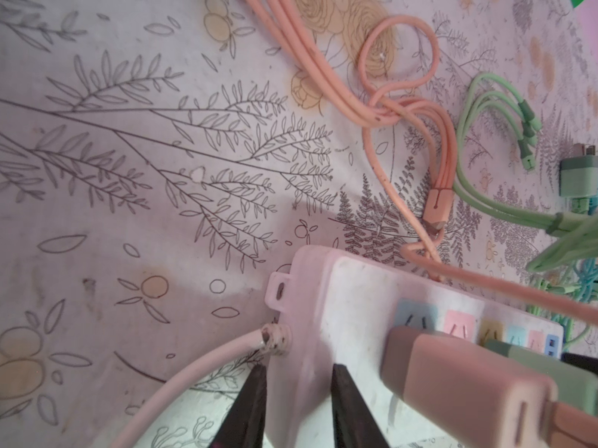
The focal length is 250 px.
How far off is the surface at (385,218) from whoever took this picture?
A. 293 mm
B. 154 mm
B
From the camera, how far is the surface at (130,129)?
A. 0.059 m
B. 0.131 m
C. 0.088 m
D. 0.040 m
C
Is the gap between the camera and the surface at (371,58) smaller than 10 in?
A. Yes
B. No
A
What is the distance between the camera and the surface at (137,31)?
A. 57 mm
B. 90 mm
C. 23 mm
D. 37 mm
B
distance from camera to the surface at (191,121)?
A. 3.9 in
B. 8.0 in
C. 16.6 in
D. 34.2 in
A
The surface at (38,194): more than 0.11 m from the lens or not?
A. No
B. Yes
A
